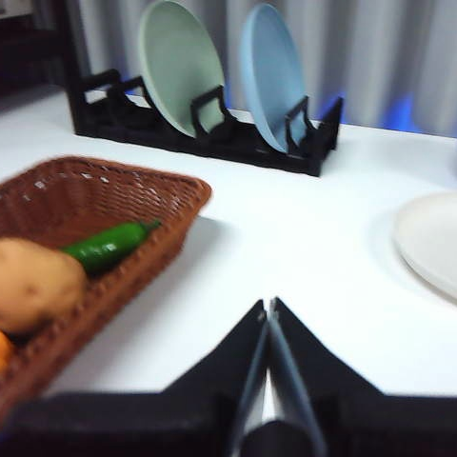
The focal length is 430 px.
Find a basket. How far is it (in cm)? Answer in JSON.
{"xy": [66, 199], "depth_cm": 46.5}
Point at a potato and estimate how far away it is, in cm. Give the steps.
Position in the image: (19, 283)
Edges: (3, 330), (33, 243)
Apparent span = √((33 - 3)² + (330 - 243)²) = 92 px
True span ≈ 6.2 cm
Depth = focal length × true span / apparent span = 430 × 6.2 / 92 = 29.0 cm
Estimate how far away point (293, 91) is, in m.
0.680
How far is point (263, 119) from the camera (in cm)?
55.0
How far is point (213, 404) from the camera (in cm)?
5.8
